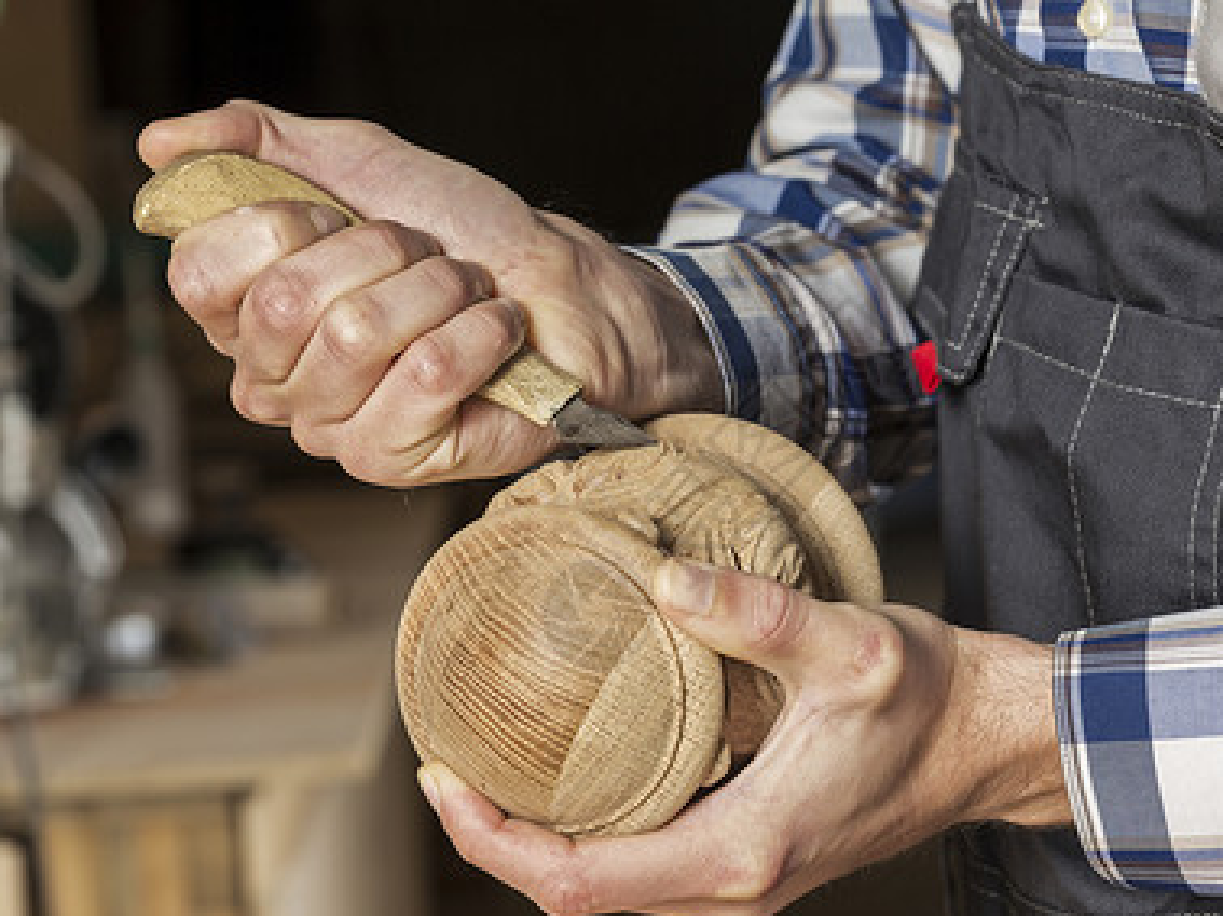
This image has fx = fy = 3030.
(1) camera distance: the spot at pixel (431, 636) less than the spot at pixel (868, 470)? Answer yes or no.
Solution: yes
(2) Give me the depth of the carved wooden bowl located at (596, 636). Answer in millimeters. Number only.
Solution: 888
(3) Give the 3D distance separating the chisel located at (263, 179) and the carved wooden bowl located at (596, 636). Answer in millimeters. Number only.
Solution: 177
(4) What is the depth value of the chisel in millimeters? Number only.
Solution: 927
